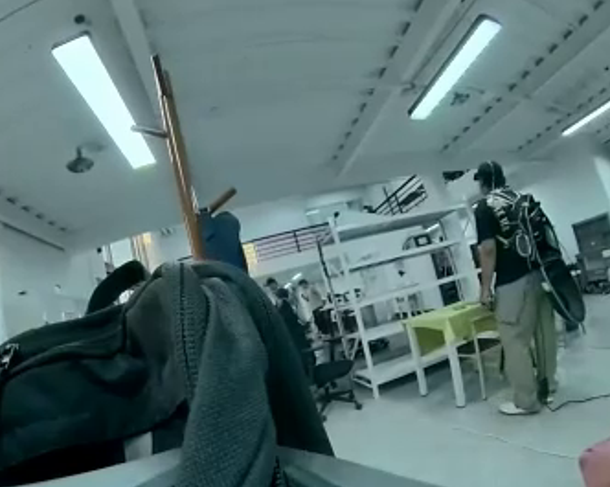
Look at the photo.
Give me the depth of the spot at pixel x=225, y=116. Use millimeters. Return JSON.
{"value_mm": 2384}
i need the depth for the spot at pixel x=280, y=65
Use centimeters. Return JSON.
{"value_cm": 207.3}
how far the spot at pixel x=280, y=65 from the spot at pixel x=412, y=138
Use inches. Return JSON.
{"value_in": 89.9}
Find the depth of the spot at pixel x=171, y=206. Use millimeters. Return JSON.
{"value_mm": 3391}
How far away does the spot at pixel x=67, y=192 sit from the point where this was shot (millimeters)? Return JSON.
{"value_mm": 2249}
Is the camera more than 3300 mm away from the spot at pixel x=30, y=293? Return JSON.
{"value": false}
